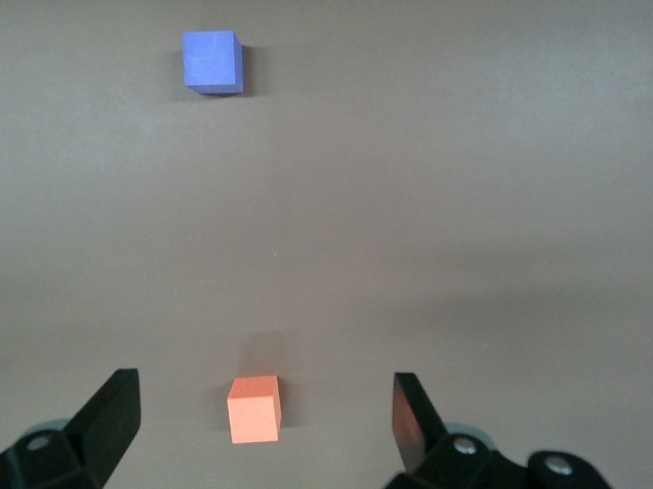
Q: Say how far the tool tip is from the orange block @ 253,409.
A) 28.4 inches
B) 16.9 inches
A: B
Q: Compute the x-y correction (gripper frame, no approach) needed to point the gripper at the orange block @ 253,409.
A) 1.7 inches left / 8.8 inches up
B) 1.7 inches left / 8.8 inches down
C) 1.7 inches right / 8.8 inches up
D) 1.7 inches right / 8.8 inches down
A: B
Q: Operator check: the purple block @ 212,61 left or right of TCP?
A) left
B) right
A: A
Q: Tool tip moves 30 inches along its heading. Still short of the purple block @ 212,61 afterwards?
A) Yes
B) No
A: B
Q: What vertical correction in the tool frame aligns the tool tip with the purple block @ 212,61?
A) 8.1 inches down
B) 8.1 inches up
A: B
